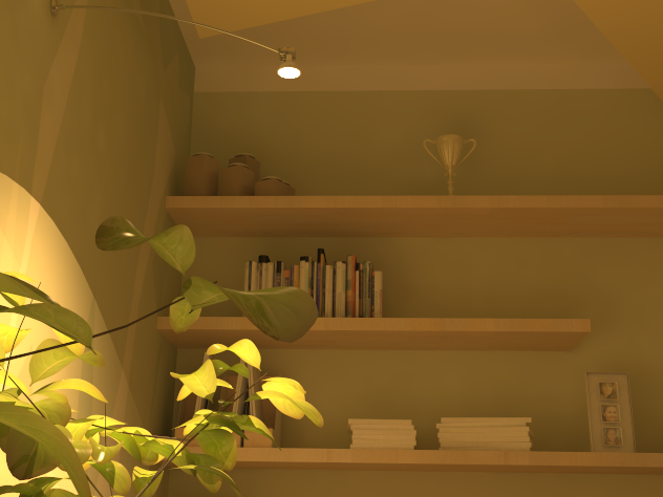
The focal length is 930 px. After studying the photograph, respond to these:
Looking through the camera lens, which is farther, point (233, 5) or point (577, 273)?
point (577, 273)

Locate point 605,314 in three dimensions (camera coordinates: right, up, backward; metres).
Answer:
(0.92, -0.22, -3.12)

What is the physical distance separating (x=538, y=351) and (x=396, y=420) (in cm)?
62

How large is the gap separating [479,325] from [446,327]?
10 cm

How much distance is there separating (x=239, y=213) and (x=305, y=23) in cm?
70

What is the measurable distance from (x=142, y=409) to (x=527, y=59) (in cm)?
184

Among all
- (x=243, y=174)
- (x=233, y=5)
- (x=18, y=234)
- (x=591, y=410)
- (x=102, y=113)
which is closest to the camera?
(x=18, y=234)

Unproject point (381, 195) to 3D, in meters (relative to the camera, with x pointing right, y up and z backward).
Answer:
(0.18, 0.19, -3.30)

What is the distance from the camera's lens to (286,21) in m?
3.18

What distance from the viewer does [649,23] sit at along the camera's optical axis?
2.68m

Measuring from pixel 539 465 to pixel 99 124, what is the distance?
1556 millimetres

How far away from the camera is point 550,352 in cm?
309

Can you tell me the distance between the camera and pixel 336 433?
3.05 meters

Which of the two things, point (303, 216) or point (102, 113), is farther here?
point (303, 216)

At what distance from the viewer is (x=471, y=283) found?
10.4ft

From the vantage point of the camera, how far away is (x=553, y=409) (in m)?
3.04

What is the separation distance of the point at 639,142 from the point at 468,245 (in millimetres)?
721

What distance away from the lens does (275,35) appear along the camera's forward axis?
10.7ft

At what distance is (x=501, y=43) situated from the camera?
328 cm

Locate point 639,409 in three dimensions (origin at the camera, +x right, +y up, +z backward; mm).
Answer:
(1006, -526, -3021)

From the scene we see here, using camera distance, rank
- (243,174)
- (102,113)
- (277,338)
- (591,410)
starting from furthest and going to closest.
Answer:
(243,174), (591,410), (102,113), (277,338)

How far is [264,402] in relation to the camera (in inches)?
120

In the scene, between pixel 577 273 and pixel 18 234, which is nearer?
pixel 18 234
